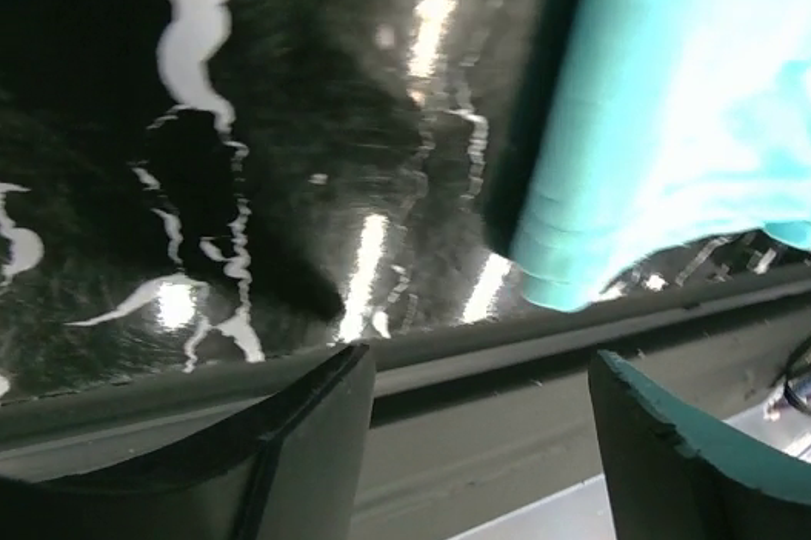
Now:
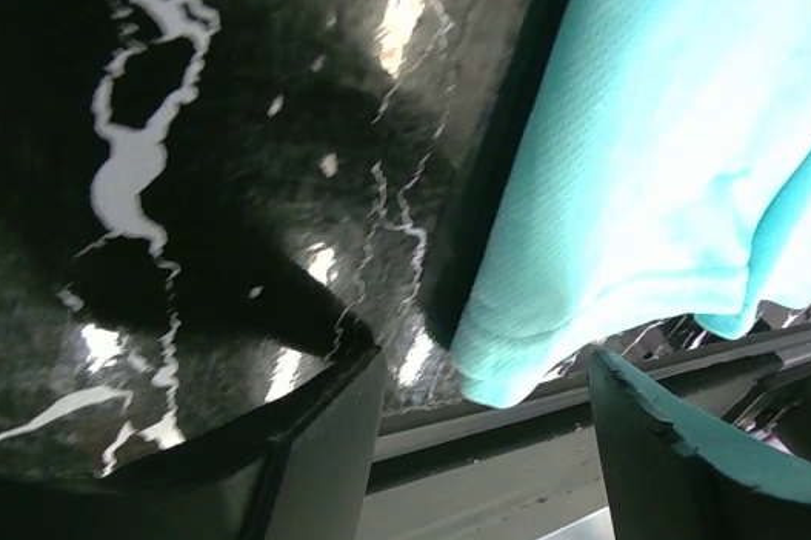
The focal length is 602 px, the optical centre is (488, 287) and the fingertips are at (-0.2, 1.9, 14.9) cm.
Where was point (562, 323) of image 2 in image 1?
[623, 221]
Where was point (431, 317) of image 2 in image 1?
[489, 219]
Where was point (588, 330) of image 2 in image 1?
[650, 231]
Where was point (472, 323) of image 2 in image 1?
[533, 218]
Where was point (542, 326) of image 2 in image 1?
[604, 219]
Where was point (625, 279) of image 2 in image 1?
[689, 180]
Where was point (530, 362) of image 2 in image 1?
[593, 261]
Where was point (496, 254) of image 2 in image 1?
[552, 143]
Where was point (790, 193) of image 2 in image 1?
out of view
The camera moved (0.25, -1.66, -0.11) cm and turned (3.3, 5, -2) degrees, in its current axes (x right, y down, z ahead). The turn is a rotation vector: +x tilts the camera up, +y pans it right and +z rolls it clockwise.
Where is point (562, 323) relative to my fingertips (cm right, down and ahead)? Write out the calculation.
In image 1: (623, 221)
Lens distortion: small
With the camera's turn undone = (623, 221) rotated by (-3.3, -5, 2) degrees = (570, 260)
Parallax in y = 260 - 323 = -63 px
Pixels from centre = 260 - 287 = -27 px
Depth = (focal length × move down - pixels from centre × move ahead) / parallax = (602 × (-1.66) - (-27) × (-0.11)) / (-63) = (-999.32 - 2.97) / (-63) = -1002.29 / (-63) = 15.9 cm
Right of the camera = (x - centre x) × depth / focal length = (562 - 488) × 15.9 / 602 = 2.0 cm
Down from the camera = (y - centre y) × depth / focal length = (323 - 287) × 15.9 / 602 = 1.0 cm
From the fingertips = (right, down, depth) - fingertips = (2.0, 1.0, 15.9) - (-0.2, 1.9, 14.9) = (2.2, -0.9, 1.0) cm
Between the fingers? maybe
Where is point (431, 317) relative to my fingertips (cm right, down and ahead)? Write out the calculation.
In image 1: (489, 219)
Lens distortion: small
With the camera's turn undone = (489, 219) rotated by (-3.3, -5, 2) degrees = (438, 253)
Parallax in y = 253 - 317 = -64 px
Pixels from centre = 253 - 287 = -34 px
Depth = (focal length × move down - pixels from centre × move ahead) / parallax = (602 × (-1.66) - (-34) × (-0.11)) / (-64) = (-999.32 - 3.74) / (-64) = -1003.06 / (-64) = 15.7 cm
Right of the camera = (x - centre x) × depth / focal length = (431 - 488) × 15.7 / 602 = -1.5 cm
Down from the camera = (y - centre y) × depth / focal length = (317 - 287) × 15.7 / 602 = 0.8 cm
From the fingertips = (right, down, depth) - fingertips = (-1.5, 0.8, 15.7) - (-0.2, 1.9, 14.9) = (-1.3, -1.1, 0.8) cm
Between the fingers? maybe
